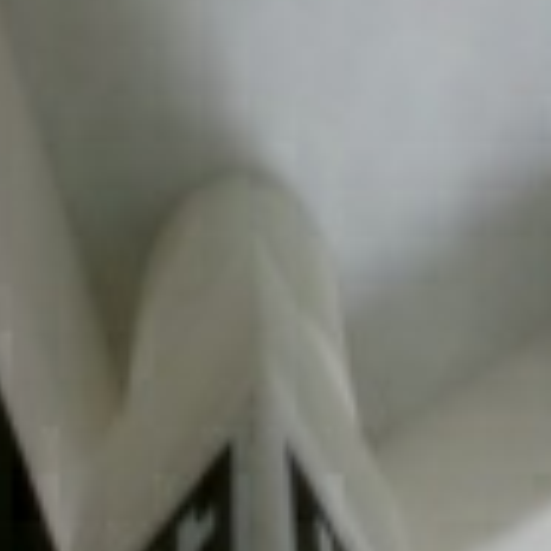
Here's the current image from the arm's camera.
| real distance the spot at pixel x=536, y=50 to the spot at pixel x=287, y=263 | 4.2 cm |
| the spot at pixel x=328, y=364 distance from the spot at pixel x=376, y=548 | 2.3 cm |
| the spot at pixel x=56, y=204 camera range | 14.0 cm |
| the spot at pixel x=56, y=281 camera range | 13.3 cm |
| the spot at pixel x=287, y=263 depth (from camera) | 13.4 cm |
| less depth (the spot at pixel x=376, y=548 vs the spot at pixel x=536, y=50) | the spot at pixel x=376, y=548 |
